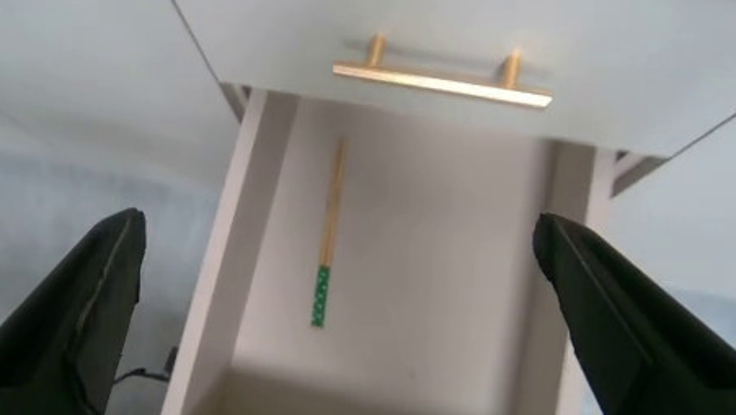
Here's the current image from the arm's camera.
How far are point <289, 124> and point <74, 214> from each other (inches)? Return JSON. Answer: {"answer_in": 27.4}
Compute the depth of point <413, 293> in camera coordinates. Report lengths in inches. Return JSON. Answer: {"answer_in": 26.5}
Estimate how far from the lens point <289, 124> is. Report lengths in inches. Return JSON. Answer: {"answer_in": 26.4}
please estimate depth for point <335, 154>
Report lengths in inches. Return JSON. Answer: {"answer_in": 27.5}
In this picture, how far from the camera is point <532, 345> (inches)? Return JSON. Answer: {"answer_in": 23.6}
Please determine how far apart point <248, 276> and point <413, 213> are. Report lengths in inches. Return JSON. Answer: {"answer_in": 8.8}
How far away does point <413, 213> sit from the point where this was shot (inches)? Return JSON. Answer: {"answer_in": 27.1}
